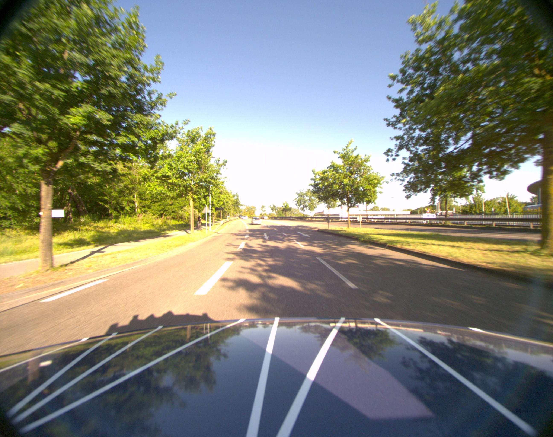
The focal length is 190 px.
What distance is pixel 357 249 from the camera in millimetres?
8876

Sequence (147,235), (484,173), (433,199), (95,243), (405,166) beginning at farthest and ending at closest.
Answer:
(433,199)
(147,235)
(95,243)
(405,166)
(484,173)

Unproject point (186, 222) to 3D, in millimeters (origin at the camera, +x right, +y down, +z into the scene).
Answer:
(-14372, 249, 30511)

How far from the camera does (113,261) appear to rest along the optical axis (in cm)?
771

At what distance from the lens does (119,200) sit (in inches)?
1022

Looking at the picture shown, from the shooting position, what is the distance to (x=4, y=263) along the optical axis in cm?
732

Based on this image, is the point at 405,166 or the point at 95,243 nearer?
the point at 405,166

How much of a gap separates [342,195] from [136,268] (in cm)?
1798

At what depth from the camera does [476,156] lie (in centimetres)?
623

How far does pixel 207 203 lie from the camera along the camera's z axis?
26.0 meters

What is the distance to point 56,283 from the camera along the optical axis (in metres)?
5.33

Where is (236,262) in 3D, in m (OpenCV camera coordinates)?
(-1.63, 1.65, 7.75)

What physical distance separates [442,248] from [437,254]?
4.98ft

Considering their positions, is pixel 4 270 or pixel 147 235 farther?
pixel 147 235

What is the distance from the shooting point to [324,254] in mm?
8230

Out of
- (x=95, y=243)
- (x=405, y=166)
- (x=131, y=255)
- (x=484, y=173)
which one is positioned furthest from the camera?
(x=95, y=243)

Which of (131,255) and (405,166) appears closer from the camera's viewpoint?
(131,255)

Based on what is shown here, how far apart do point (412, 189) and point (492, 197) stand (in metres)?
39.9

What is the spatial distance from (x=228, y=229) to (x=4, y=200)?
60.7 ft

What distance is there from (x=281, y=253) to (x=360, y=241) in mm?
4643

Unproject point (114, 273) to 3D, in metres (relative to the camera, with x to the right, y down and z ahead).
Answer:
(-5.43, 1.75, 6.47)

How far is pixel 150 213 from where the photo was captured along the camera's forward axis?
81.7 feet

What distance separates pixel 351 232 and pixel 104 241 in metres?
17.6
